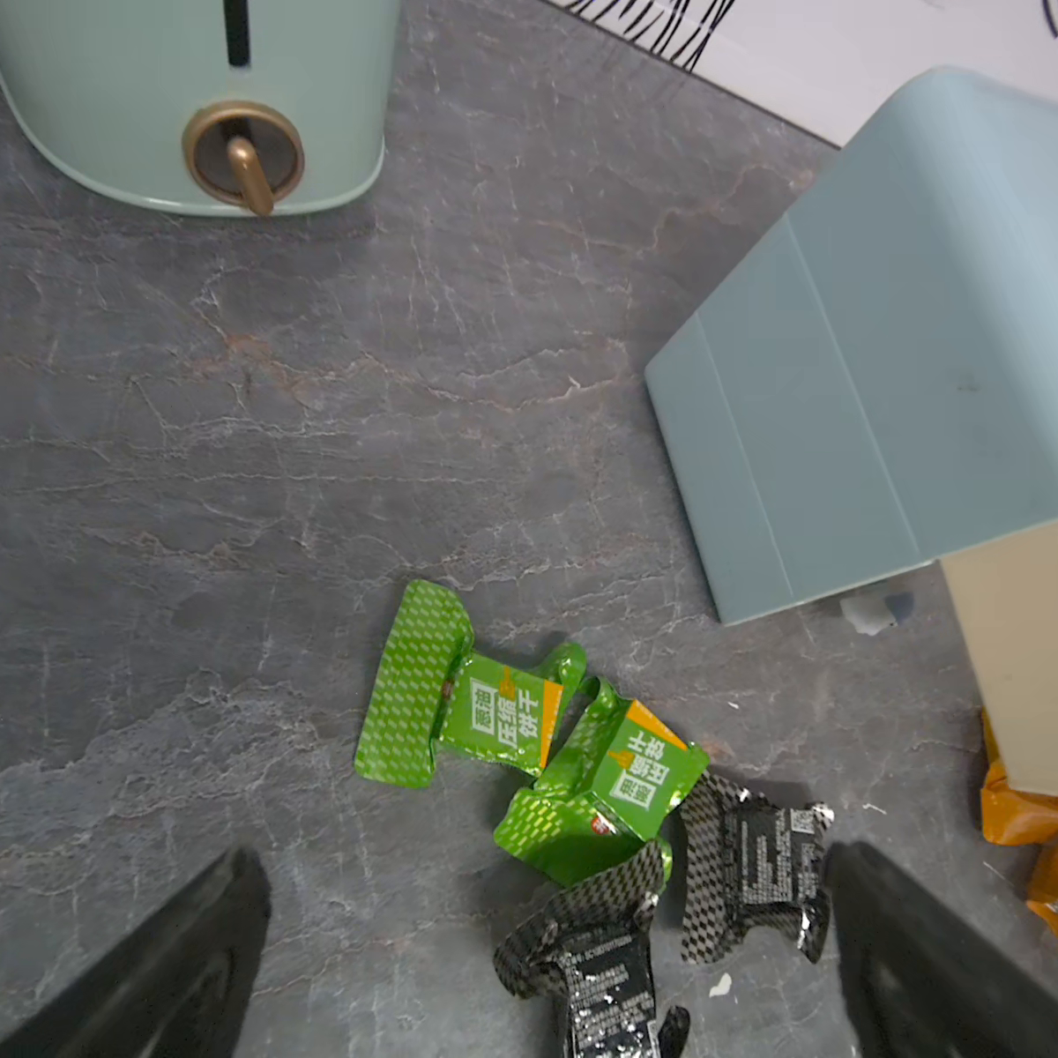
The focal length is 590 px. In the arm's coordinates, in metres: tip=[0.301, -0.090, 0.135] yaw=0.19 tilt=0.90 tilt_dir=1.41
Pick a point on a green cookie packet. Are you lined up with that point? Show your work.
Green cookie packet: pixel (471, 703)
Going straight down, the gripper lands at: (394, 814)
Gap right in the picture: about 0.021 m
Gap up in the picture: about 0.035 m
Picture right, in the arm's axes = (cos(yaw), sin(yaw)) = (cos(0.19), sin(0.19)) = (0.982, 0.189)
Picture up, in the arm's axes = (-sin(yaw), cos(yaw)) = (-0.189, 0.982)
Move = gap right * picture right + gap up * picture up = 0.021 * (0.982, 0.189) + 0.035 * (-0.189, 0.982) = (0.014, 0.038) m
New position = tip + move = (0.301, -0.090) + (0.014, 0.038) = (0.315, -0.052) m
Distance to move = sqrt(0.014^2 + 0.038^2) = 0.040 m
Lined up (within 0.02 m)? 0.040 >= 0.02, so no
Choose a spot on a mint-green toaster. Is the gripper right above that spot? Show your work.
Mint-green toaster: pixel (212, 108)
Going straight down, the gripper lands at: (394, 814)
Gap right in the picture: about -0.087 m
Gap up in the picture: about 0.203 m
Picture right, in the arm's axes = (cos(yaw), sin(yaw)) = (cos(0.19), sin(0.19)) = (0.982, 0.189)
Picture up, in the arm's axes = (-sin(yaw), cos(yaw)) = (-0.189, 0.982)
Move = gap right * picture right + gap up * picture up = -0.087 * (0.982, 0.189) + 0.203 * (-0.189, 0.982) = (-0.124, 0.183) m
New position = tip + move = (0.301, -0.090) + (-0.124, 0.183) = (0.177, 0.093) m
Distance to move = sqrt((-0.124)^2 + 0.183^2) = 0.221 m
Lined up (within 0.02 m)? 0.221 >= 0.02, so no
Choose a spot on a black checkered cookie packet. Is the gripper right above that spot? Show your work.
Black checkered cookie packet: pixel (747, 890)
Going straight down, the gripper lands at: (394, 814)
Gap right in the picture: about 0.136 m
Gap up in the picture: about -0.028 m
Picture right, in the arm's axes = (cos(yaw), sin(yaw)) = (cos(0.19), sin(0.19)) = (0.982, 0.189)
Picture up, in the arm's axes = (-sin(yaw), cos(yaw)) = (-0.189, 0.982)
Move = gap right * picture right + gap up * picture up = 0.136 * (0.982, 0.189) + (-0.028) * (-0.189, 0.982) = (0.139, -0.002) m
New position = tip + move = (0.301, -0.090) + (0.139, -0.002) = (0.440, -0.092) m
Distance to move = sqrt(0.139^2 + (-0.002)^2) = 0.139 m
Lined up (within 0.02 m)? 0.139 >= 0.02, so no
